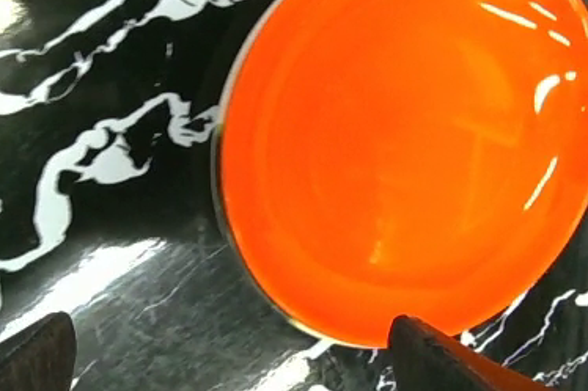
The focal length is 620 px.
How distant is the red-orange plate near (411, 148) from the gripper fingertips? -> 0.109 metres
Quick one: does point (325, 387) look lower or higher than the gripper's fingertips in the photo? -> lower
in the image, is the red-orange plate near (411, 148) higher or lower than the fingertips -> higher
